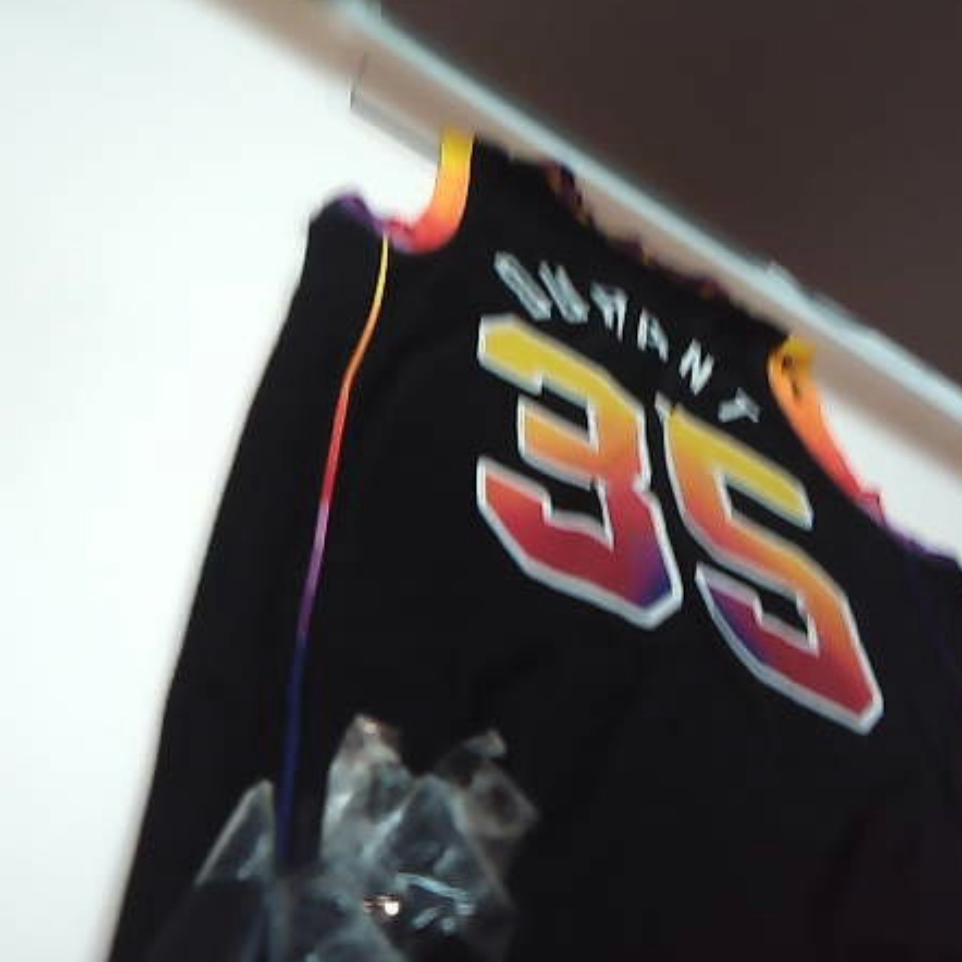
**Question:** From the wrist camera, does the basketball jersey show up left or right of the gripper?
Options: left | right
**Answer:** right

**Question:** Along the line the hand is pointing, how far ahead of the fingertips does the basketball jersey lie?
Options: 0.607 meters | 0.279 meters
**Answer:** 0.279 meters

